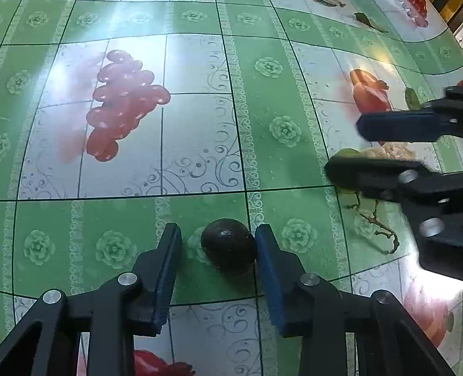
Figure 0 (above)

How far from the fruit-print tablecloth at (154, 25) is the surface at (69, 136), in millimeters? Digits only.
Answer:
121
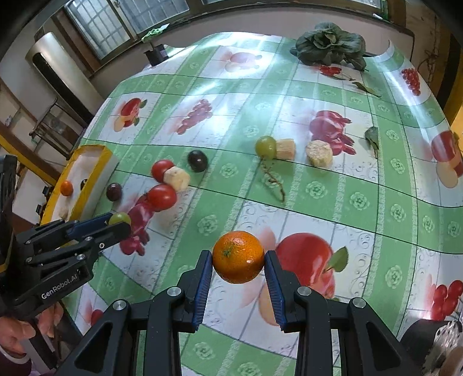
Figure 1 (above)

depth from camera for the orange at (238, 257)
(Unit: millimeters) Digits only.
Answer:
105
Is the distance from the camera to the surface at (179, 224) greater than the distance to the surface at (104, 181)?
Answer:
no
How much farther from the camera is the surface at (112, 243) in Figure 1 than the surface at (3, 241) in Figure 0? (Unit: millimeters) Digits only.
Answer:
29
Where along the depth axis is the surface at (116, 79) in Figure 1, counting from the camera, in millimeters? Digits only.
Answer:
1320
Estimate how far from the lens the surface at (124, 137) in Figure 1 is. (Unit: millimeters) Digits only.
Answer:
342
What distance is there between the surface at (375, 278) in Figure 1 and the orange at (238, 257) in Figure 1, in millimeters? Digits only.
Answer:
138
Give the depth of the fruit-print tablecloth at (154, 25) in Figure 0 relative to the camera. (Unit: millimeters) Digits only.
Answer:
180
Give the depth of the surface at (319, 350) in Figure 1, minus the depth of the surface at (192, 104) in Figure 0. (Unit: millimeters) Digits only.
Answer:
-121
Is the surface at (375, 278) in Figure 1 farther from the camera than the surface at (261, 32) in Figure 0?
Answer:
no
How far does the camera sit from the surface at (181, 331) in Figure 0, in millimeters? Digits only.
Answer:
116
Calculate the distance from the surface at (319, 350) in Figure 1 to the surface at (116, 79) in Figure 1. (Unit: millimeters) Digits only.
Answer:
2055
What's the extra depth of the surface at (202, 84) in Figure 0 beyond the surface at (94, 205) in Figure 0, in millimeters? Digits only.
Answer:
38
